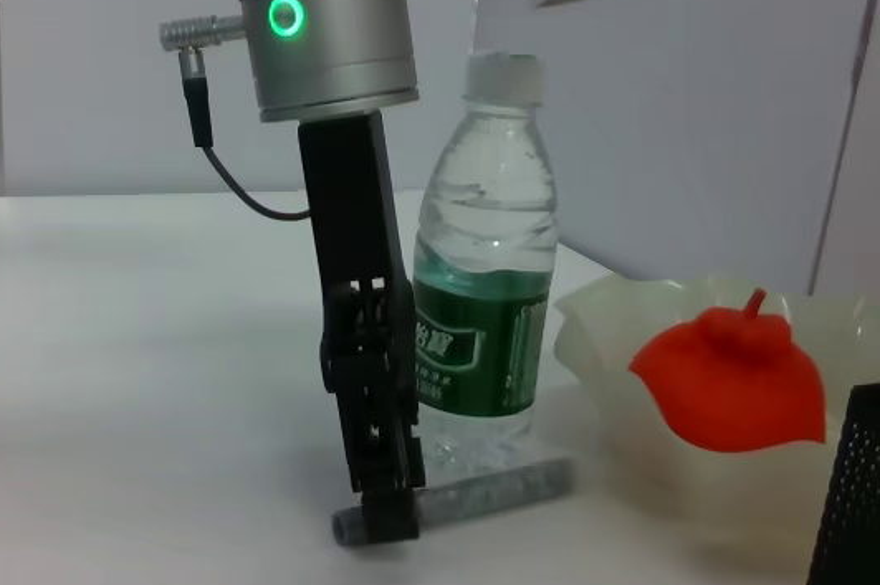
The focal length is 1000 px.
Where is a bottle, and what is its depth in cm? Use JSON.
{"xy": [485, 258], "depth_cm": 40.3}
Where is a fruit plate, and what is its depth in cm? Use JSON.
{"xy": [756, 503], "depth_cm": 38.9}
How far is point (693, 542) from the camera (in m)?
0.394
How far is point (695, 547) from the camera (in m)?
0.391
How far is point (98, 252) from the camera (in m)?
0.677
